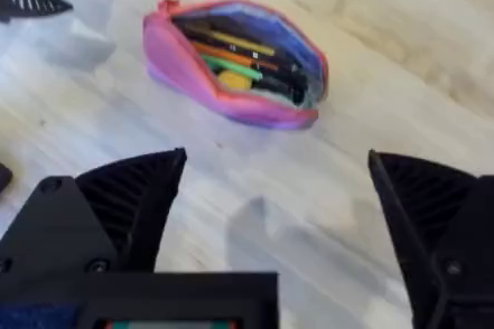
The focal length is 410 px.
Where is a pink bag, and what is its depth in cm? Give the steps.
Position in the image: (253, 106)
Edge pixels: (144, 23), (326, 92)
Apparent span = √((326 - 144)² + (92 - 23)²) = 195 px
Actual span ≈ 21.5 cm
Distance from the camera = focal length × actual span / apparent span = 410 × 21.5 / 195 = 45.2 cm
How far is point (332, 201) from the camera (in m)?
0.485
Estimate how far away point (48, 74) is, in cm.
51.2
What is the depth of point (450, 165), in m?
0.494
